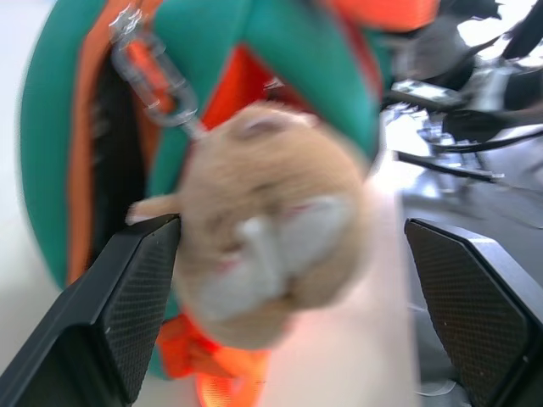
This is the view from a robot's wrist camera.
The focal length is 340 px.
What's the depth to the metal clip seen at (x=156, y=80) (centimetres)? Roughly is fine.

10 cm

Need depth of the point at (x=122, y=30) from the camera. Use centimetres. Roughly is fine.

10 cm

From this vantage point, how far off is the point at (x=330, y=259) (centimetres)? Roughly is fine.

9 cm

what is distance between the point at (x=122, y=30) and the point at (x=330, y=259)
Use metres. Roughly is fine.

0.09 m

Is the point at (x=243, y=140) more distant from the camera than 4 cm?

Yes

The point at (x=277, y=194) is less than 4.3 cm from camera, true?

No

